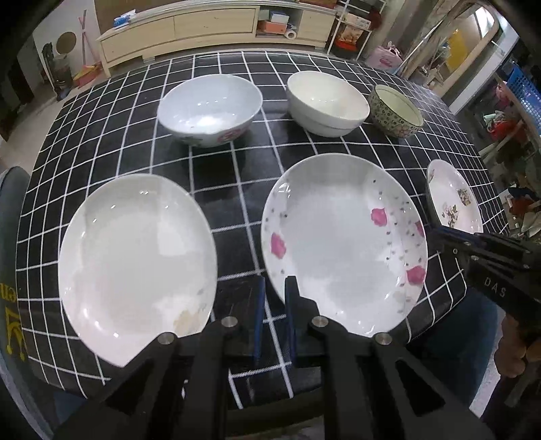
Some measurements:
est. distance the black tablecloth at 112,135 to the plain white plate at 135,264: 8.5 inches
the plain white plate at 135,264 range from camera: 6.5 inches
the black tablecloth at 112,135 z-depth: 8.8 inches
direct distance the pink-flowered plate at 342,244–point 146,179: 8.1 inches
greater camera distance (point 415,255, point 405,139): point 405,139
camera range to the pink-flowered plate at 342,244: 8.1 inches
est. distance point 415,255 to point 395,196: 2.9 inches
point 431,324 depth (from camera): 7.8 inches
